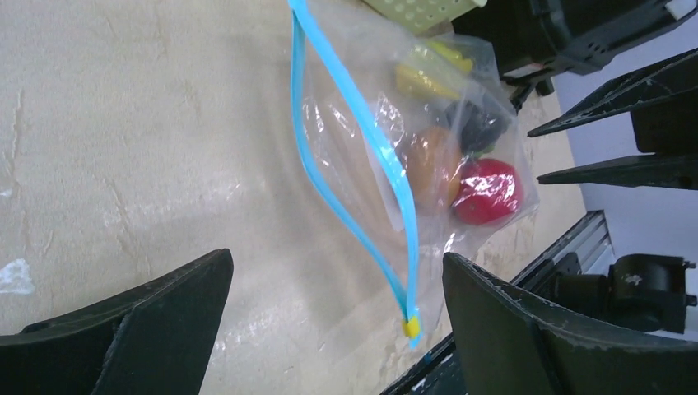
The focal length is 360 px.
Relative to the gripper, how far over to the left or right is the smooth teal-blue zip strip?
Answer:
Left 2.4 cm.
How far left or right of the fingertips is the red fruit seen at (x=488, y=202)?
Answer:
Right 13.8 cm.
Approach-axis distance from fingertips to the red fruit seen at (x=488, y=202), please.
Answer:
Roughly 14.8 cm.
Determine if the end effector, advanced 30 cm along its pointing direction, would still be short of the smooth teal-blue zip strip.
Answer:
No.
